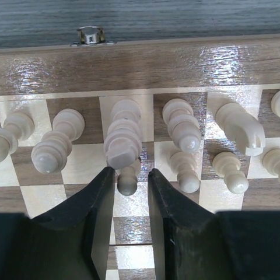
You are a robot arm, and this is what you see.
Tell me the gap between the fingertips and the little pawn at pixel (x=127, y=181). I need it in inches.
0.4 inches
